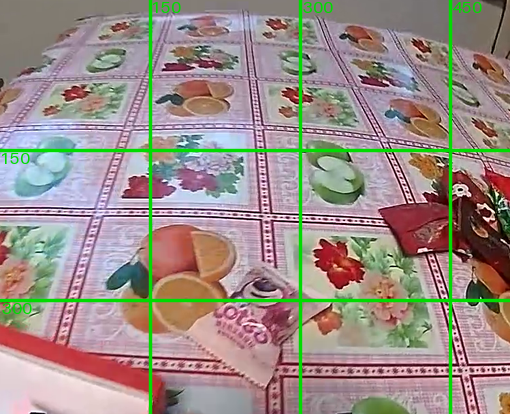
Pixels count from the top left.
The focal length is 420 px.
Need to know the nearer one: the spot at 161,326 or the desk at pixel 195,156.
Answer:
the spot at 161,326
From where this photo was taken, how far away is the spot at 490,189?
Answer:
13.3 in
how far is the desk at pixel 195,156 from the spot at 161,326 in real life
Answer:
6.7 in
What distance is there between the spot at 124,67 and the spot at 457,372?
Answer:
19.1 in
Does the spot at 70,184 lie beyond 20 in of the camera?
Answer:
no
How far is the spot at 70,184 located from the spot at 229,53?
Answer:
12.7 in
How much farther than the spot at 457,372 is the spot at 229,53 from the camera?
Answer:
12.8 in
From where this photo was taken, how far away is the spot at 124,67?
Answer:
19.5 in
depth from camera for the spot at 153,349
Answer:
8.4 in
